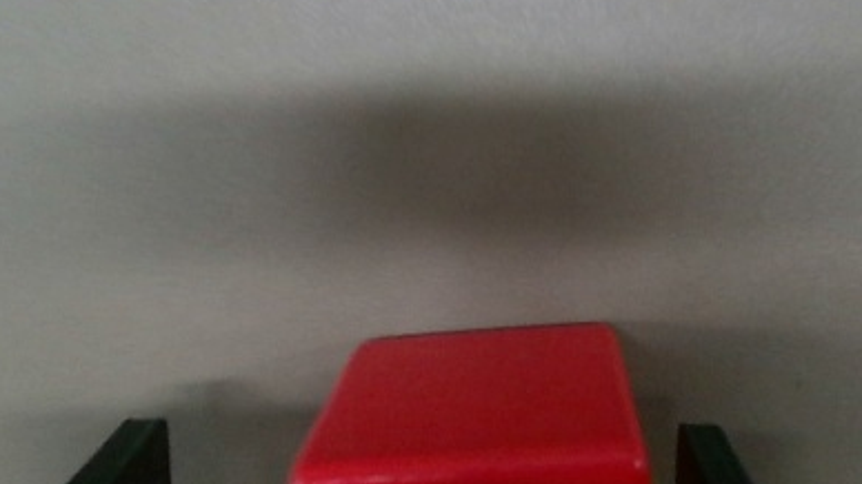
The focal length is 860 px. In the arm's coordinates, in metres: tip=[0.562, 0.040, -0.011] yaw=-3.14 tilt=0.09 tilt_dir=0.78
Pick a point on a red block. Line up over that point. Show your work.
Red block: at (485, 478)
Going straight down, the gripper lands at: (425, 443)
Gap right in the image ≈ 0.014 m
Gap up in the image ≈ 0.022 m, ignoring height (the point only appears below the landing spot because of the viewpoint)
Image right, in the arm's axes = (cos(yaw), sin(yaw)) = (cos(-3.14), sin(-3.14)) = (-1.000, -0.002)
Image up, in the arm's axes = (-sin(yaw), cos(yaw)) = (0.002, -1.000)
Move = gap right × image right + gap up × image up = 0.014 × (-1.000, -0.002) + 0.022 × (0.002, -1.000) = (-0.014, -0.022) m
Target = tip + move = (0.562, 0.040) + (-0.014, -0.022) = (0.548, 0.018) m
Distance to move = √((-0.014)² + (-0.022)²) = 0.026 m
Lined up to begin with (within 0.02 m)? 0.026 ≥ 0.02, so no
